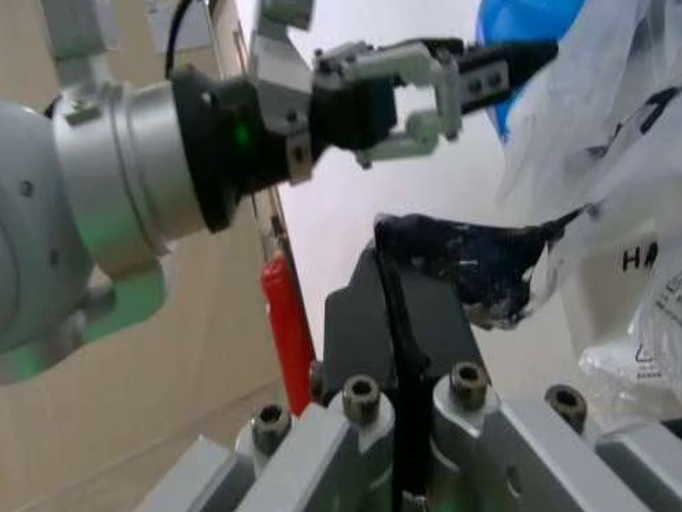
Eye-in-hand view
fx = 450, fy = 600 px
| camera range to the spot at pixel <96, 91> | 20.4 centimetres |
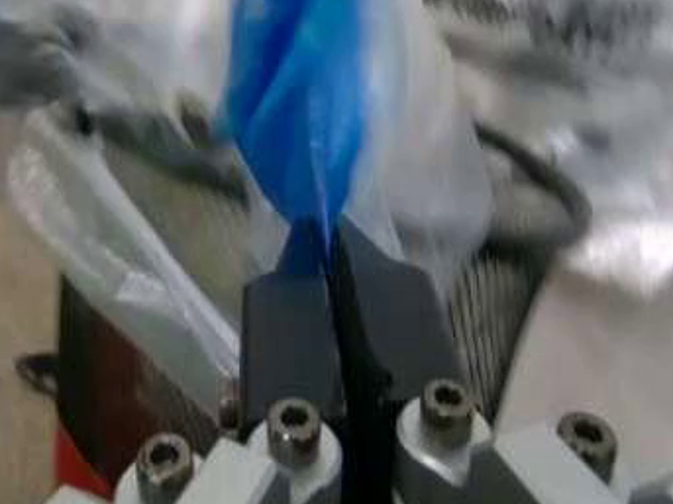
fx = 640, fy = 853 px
| camera range to the spot at pixel <28, 299> | 63.6 centimetres |
